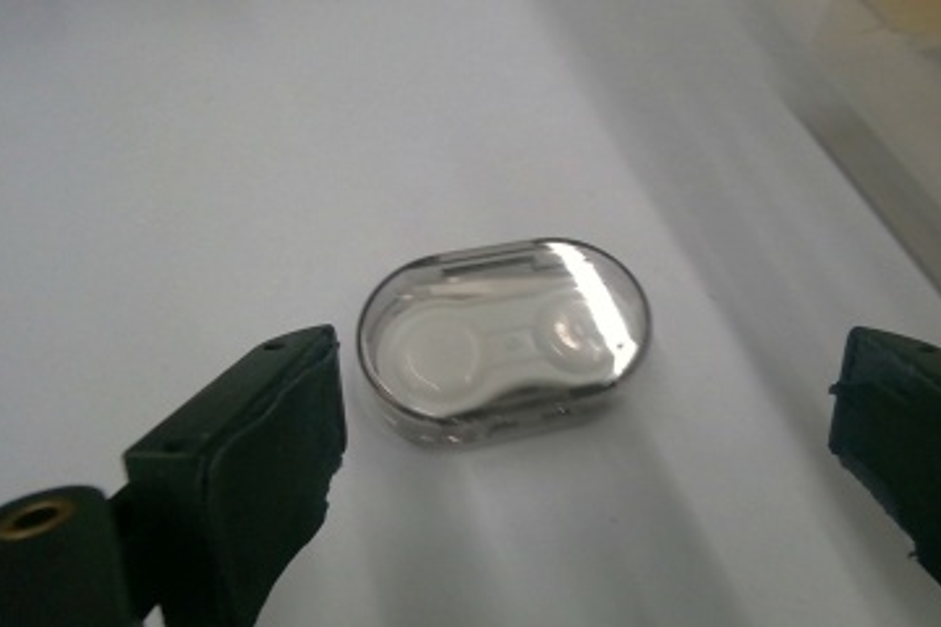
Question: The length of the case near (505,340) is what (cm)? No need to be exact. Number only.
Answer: 7

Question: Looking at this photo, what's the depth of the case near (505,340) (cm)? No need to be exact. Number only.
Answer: 14

